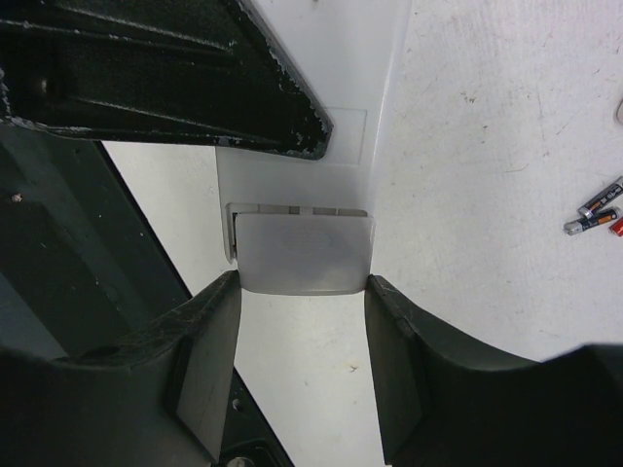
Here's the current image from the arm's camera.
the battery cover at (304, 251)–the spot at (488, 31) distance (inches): 9
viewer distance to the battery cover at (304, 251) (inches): 5
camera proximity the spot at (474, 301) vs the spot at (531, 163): spot at (531, 163)
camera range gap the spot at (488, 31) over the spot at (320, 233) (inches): 5
